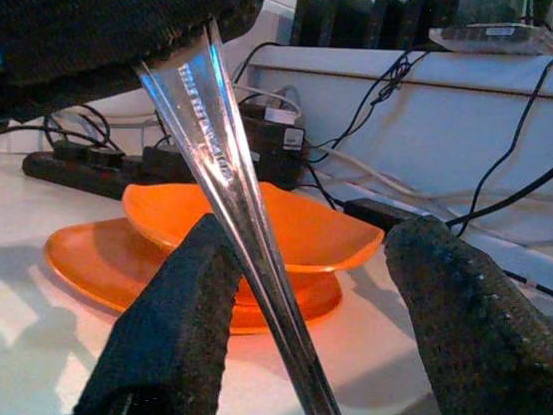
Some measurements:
Between the point at (244, 400) and the thin metal utensil near (233, 188), the more distant from the lens is the point at (244, 400).
Seen from the camera, the point at (68, 94) lies at a depth of 0.087m.
Looking through the camera, the point at (389, 199) is about 0.565m away.
